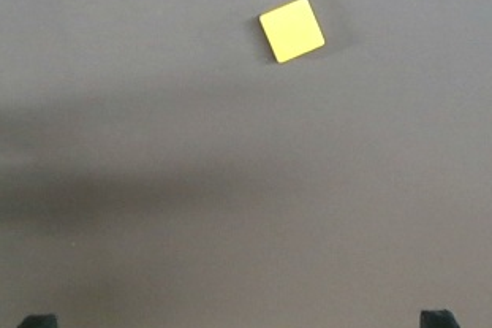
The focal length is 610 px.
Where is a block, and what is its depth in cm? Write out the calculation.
Position in the image: (291, 27)
Edge pixels: (265, 42), (317, 19)
Span in pixels = sqrt((317 - 265)^2 + (42 - 19)^2) = 57 px
Actual span ≈ 5.6 cm
Depth = focal length * actual span / span in pixels = 610 * 5.6 / 57 = 59.9 cm
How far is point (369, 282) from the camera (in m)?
0.698
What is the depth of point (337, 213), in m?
0.681
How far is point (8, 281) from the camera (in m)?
0.701
